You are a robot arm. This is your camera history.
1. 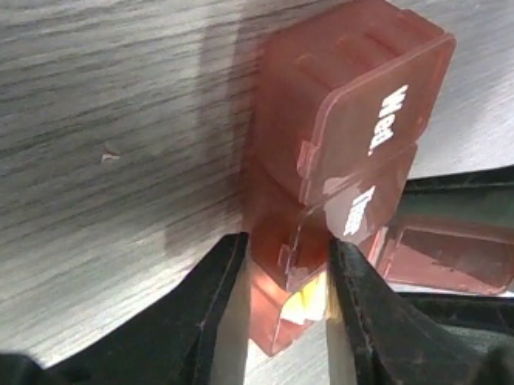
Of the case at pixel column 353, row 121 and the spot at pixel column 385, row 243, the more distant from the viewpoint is the spot at pixel column 385, row 243.
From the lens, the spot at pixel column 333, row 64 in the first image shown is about 4.6 in away.
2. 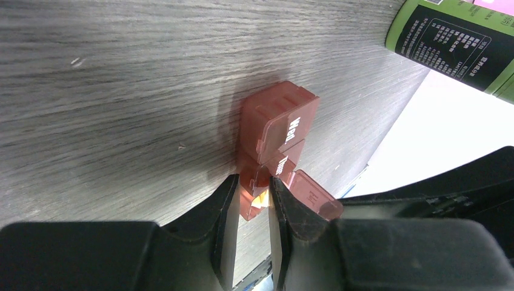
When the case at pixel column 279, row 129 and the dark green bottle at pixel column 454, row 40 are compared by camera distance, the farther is the dark green bottle.
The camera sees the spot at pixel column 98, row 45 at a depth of 2.6 in.
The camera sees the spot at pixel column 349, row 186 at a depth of 27.3 in.
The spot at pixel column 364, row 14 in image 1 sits 5.2 in from the camera.
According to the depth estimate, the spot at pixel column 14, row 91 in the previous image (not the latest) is 3.7 in from the camera.
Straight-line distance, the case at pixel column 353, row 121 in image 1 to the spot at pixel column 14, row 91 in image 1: 2.2 in.
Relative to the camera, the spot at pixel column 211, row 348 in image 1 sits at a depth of 3.3 in.
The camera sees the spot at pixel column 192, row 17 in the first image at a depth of 4.3 in.
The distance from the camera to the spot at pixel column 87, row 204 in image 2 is 3.7 in.
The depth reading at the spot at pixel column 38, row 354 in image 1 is 5.4 in.
